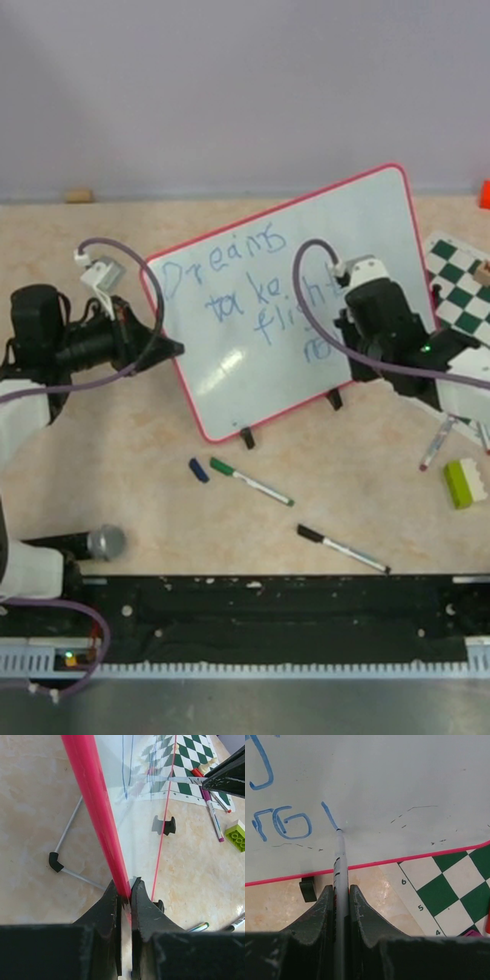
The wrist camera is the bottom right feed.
Along the camera's viewing axis, the slim marker near [339, 855] is 16cm out.
The surface at [449, 931] appears at a camera distance of 27cm.
From the viewpoint of this photo, the surface at [489, 801] is 19cm away.
